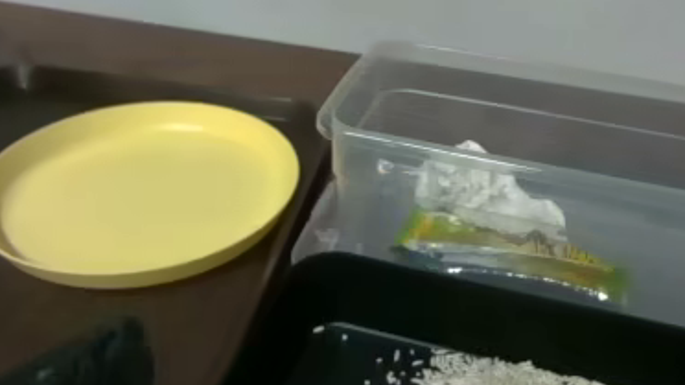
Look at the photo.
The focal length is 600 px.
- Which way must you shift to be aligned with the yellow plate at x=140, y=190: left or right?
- Left.
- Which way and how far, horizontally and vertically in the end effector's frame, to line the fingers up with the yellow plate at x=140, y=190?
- Left 18.8 cm and down 11.3 cm.
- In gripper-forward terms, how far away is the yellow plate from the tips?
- Roughly 26.0 cm.
